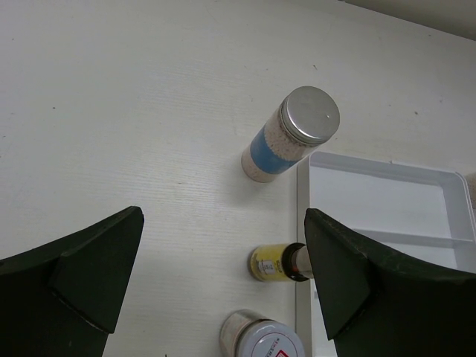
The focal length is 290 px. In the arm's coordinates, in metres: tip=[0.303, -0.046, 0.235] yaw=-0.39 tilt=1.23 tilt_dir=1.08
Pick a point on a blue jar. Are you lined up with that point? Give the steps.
Blue jar: at (290, 134)
Going straight down, the gripper lands at: (178, 253)
Error right in the image ≈ 0.086 m
Error up in the image ≈ 0.100 m
Image right, in the arm's axes = (cos(yaw), sin(yaw)) = (cos(-0.39), sin(-0.39)) = (0.925, -0.380)
Image up, in the arm's axes = (-sin(yaw), cos(yaw)) = (0.380, 0.925)
Move = error right × image right + error up × image up = 0.086 × (0.925, -0.380) + 0.100 × (0.380, 0.925) = (0.118, 0.060) m
Goal = tip + move = (0.303, -0.046) + (0.118, 0.060) = (0.421, 0.014) m
Distance to move = √(0.118² + 0.060²) = 0.132 m
Lined up (within 0.02 m)? 0.132 ≥ 0.02, so no
